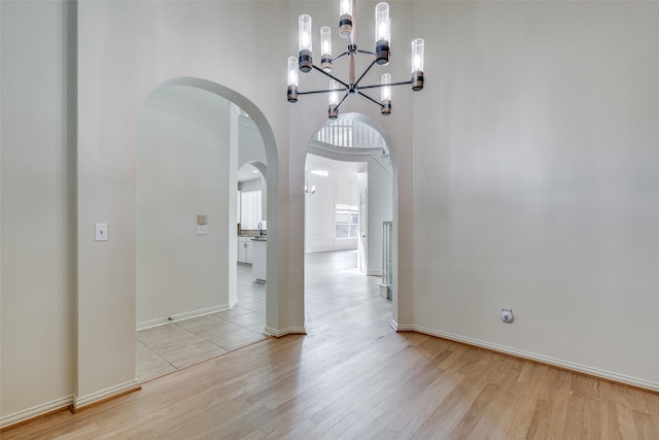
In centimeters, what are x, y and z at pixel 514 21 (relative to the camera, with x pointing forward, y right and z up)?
(270, 172, 185)

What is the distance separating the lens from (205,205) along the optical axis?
152 inches

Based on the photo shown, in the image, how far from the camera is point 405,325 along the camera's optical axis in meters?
3.25

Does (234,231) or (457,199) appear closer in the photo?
(457,199)

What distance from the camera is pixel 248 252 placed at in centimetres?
877

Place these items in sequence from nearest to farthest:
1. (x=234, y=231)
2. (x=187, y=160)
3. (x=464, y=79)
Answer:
(x=464, y=79)
(x=187, y=160)
(x=234, y=231)

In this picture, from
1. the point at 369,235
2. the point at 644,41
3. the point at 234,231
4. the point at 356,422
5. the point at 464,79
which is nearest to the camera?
the point at 356,422

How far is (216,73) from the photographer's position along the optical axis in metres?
2.54

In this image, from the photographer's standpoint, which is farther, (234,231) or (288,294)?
(234,231)

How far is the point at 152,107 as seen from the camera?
3354 millimetres

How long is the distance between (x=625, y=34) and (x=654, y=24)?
151 mm

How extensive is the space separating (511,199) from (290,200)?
215cm

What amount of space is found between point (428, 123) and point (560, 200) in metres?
1.44

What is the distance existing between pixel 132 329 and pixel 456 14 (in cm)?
412

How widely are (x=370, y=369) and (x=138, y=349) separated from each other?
2.20m

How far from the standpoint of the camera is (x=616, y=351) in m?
2.24

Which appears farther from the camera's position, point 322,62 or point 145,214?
point 145,214

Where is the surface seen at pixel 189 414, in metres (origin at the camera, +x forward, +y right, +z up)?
(1.82, -0.88, -1.22)

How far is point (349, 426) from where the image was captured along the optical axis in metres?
1.71

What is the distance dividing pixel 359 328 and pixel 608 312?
219cm

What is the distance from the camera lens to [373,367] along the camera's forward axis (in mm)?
2426

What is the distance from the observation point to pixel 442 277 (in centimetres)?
309

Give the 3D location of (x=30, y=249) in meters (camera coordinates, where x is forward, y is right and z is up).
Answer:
(1.77, -1.84, -0.18)
